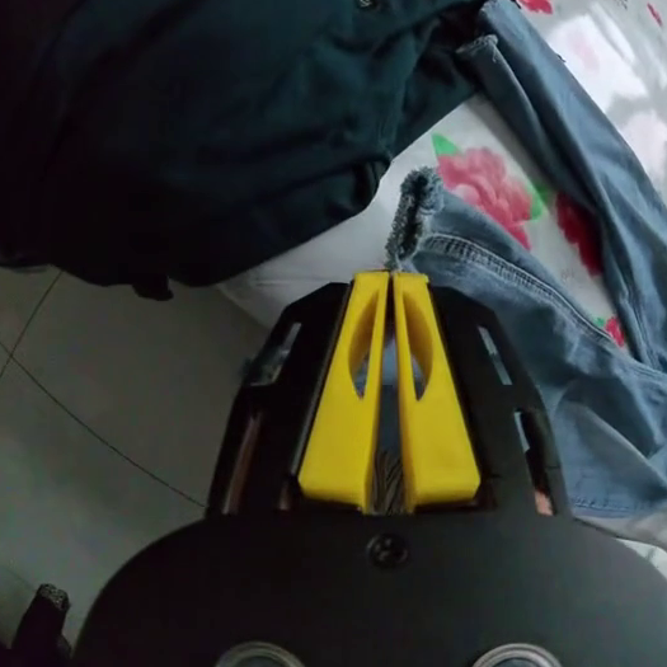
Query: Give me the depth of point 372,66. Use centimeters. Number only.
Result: 22.9
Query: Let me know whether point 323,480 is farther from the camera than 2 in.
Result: yes
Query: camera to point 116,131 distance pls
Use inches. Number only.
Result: 6.6
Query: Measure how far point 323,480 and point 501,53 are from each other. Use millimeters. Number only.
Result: 387
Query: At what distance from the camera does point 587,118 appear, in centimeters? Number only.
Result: 29.5
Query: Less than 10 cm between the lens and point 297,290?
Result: no
